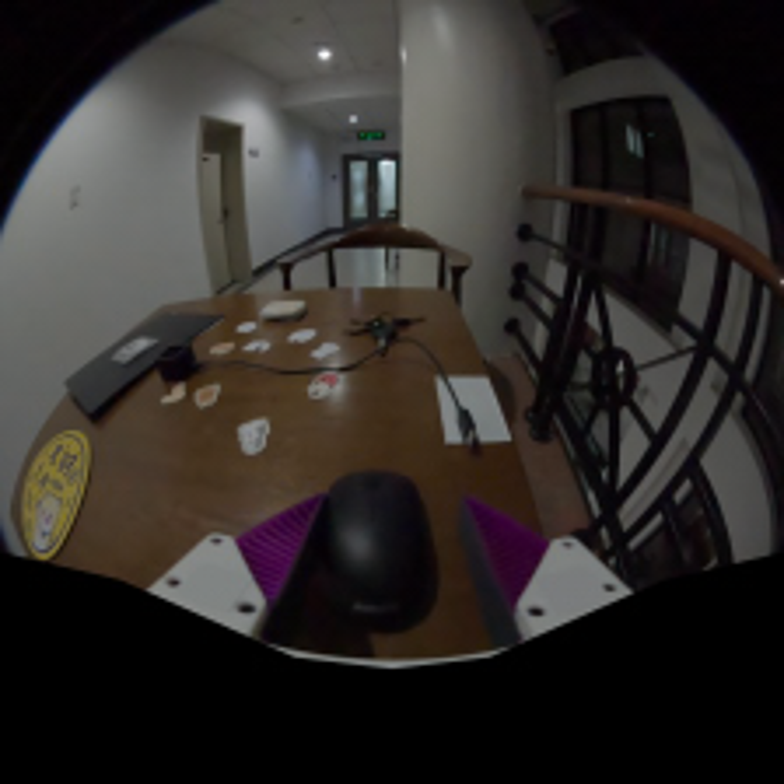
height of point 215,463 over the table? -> 0.000 meters
